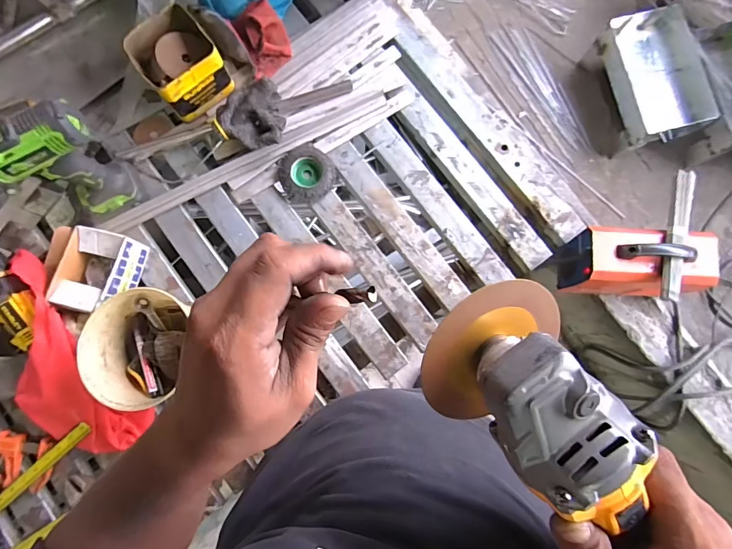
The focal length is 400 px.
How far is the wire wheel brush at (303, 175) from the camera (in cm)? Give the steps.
Opposite edges: (276, 175), (337, 175)
Real span across the view ≈ 10.5 cm
Span in pixels = 337 - 276 = 61 px
Distance from the camera = focal length * real span / span in pixels = 400 * 10.5 / 61 = 68.9 cm
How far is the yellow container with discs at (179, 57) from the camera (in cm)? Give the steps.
Opposite edges: (146, 21), (214, 108)
Real span across the view ≈ 18.6 cm
Span in pixels = sqrt((214 - 146)^2 + (108 - 21)^2) = 110 px
Distance from the camera = focal length * real span / span in pixels = 400 * 18.6 / 110 = 67.6 cm
